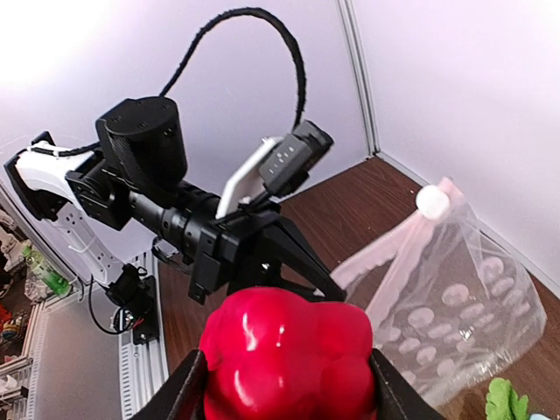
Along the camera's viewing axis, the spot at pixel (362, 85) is 77 cm out.
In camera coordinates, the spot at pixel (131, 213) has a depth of 25 cm.
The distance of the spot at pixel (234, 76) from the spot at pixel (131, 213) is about 51 cm.
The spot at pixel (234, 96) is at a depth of 68 cm.
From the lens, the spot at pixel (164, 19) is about 52 cm away.
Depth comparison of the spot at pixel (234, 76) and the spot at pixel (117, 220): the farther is the spot at pixel (234, 76).
